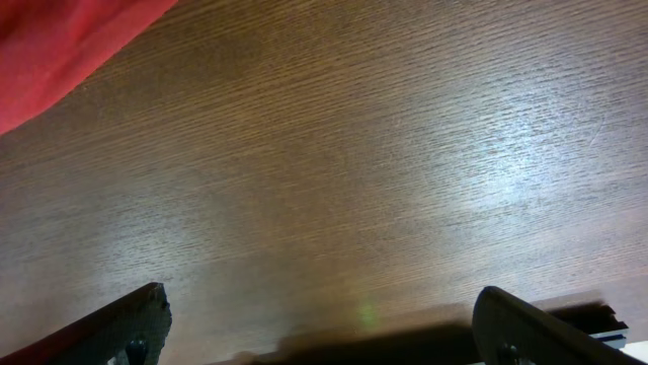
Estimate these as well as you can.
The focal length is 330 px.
Before grasping the cloth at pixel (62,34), what lateral and vertical alignment move is needed?
12.9 cm to the left, 7.0 cm up
if the hand moves 4.8 cm straight ahead, does it still fall short of the cloth
Write 1 for yes and 0 for no.
1
